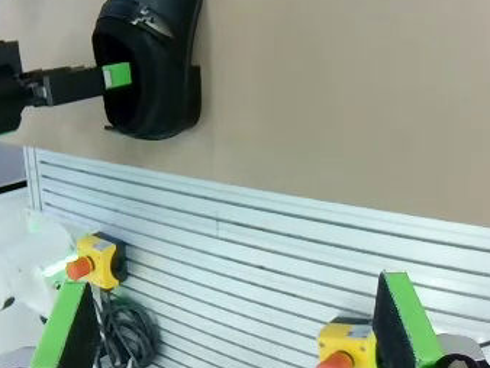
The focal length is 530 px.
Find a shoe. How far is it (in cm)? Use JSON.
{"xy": [145, 28], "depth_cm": 49.6}
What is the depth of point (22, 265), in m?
0.911
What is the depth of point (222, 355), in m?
0.832
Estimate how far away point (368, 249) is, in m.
0.632
